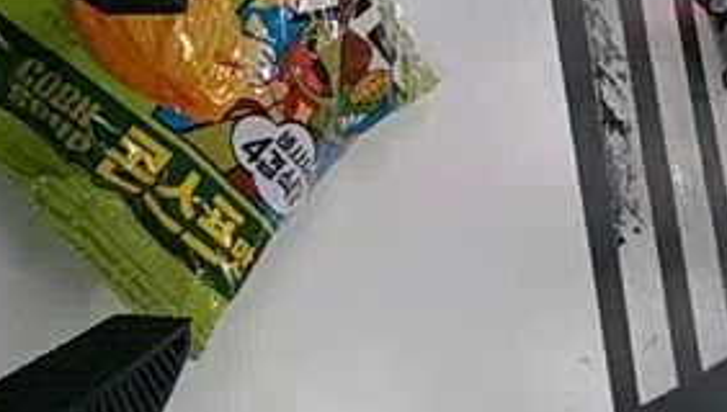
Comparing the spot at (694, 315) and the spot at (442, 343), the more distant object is the spot at (694, 315).
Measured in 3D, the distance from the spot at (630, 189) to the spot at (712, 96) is 1.68 m.
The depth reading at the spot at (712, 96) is 3.46 m.
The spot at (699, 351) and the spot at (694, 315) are 0.17 m apart.
